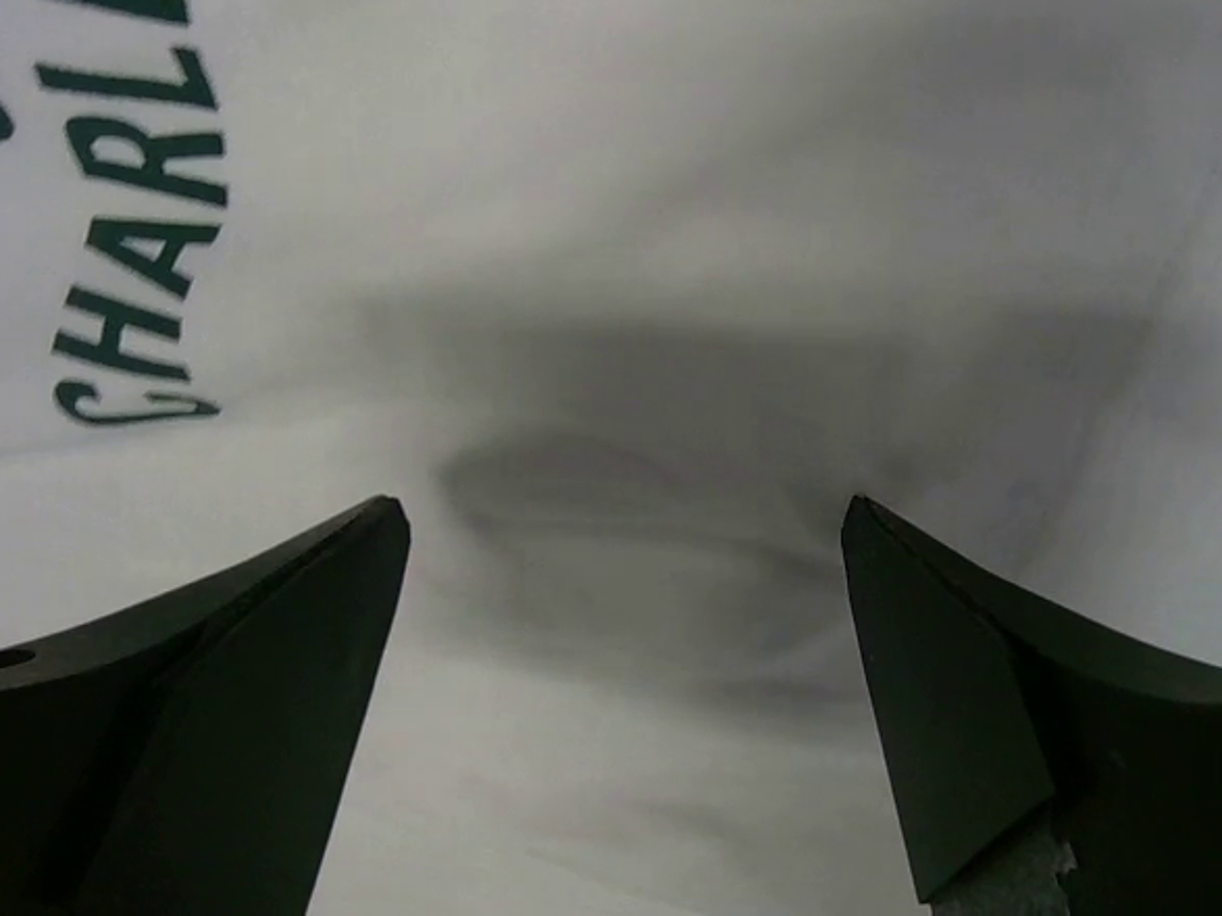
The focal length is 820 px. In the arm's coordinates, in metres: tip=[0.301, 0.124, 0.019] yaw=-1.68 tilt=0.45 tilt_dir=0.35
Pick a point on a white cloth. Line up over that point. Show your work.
White cloth: at (646, 238)
Going straight down, the gripper lands at: (635, 494)
Error right in the picture ≈ 0.003 m
Error up in the picture ≈ 0.051 m
Picture right, in the arm's axes = (cos(yaw), sin(yaw)) = (cos(-1.68), sin(-1.68)) = (-0.109, -0.994)
Picture up, in the arm's axes = (-sin(yaw), cos(yaw)) = (0.994, -0.109)
Move = error right · picture right + error up · picture up = 0.003 · (-0.109, -0.994) + 0.051 · (0.994, -0.109) = (0.050, -0.009) m
Target = tip + move = (0.301, 0.124) + (0.050, -0.009) = (0.351, 0.115) m
Distance to move = √(0.050² + (-0.009)²) = 0.051 m
Lined up before the move (within 0.02 m)? 0.051 ≥ 0.02, so no
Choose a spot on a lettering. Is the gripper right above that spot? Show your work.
Lettering: at (119, 317)
Going straight down, the gripper lands at: (635, 494)
Error right in the picture ≈ -0.104 m
Error up in the picture ≈ 0.029 m
Picture right, in the arm's axes = (cos(yaw), sin(yaw)) = (cos(-1.68), sin(-1.68)) = (-0.109, -0.994)
Picture up, in the arm's axes = (-sin(yaw), cos(yaw)) = (0.994, -0.109)
Move = error right · picture right + error up · picture up = -0.104 · (-0.109, -0.994) + 0.029 · (0.994, -0.109) = (0.040, 0.100) m
Target = tip + move = (0.301, 0.124) + (0.040, 0.100) = (0.341, 0.224) m
Distance to move = √(0.040² + 0.100²) = 0.108 m
Lined up (within 0.02 m)? 0.108 ≥ 0.02, so no
